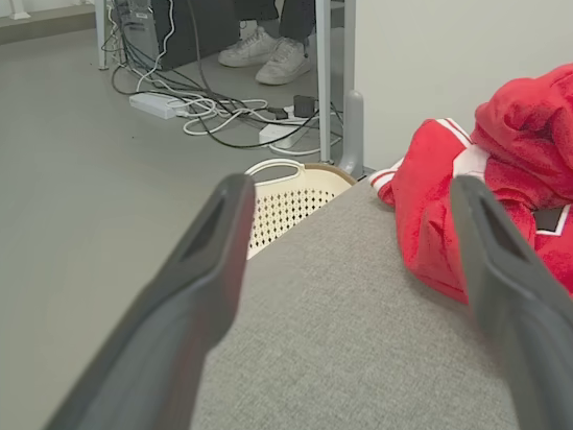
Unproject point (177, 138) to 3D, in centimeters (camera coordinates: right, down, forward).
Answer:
(-30.0, -21.8, 148.1)

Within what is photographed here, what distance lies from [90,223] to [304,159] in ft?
1.643

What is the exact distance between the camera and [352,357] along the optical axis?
28.4cm

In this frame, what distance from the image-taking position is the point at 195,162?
4.426 feet

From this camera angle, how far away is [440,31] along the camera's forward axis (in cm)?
81.8

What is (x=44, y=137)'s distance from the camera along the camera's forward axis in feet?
5.143

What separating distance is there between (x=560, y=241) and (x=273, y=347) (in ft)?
0.554

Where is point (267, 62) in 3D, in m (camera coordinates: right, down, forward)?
(-0.074, -0.592, 1.963)

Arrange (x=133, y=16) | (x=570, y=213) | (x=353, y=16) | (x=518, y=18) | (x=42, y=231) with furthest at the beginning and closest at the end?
(x=133, y=16) → (x=42, y=231) → (x=353, y=16) → (x=518, y=18) → (x=570, y=213)

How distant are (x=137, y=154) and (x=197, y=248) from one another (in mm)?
1390

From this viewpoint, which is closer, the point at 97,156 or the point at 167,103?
the point at 97,156

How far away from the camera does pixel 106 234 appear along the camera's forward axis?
1.131 metres

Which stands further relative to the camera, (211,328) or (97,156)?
(97,156)

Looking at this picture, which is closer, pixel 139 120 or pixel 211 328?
pixel 211 328

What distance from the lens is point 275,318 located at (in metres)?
0.320

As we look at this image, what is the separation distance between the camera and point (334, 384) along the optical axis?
0.271 meters

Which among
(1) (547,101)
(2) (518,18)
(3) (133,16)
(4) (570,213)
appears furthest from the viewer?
(3) (133,16)

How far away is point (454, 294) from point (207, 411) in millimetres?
146

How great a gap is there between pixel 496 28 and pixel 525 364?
0.809 metres

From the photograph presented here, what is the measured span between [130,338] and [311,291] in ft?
0.871

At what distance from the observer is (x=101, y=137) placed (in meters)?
1.534

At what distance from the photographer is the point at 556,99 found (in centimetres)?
24.0

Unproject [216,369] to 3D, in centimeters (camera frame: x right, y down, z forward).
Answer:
(-3.6, 8.2, 29.3)
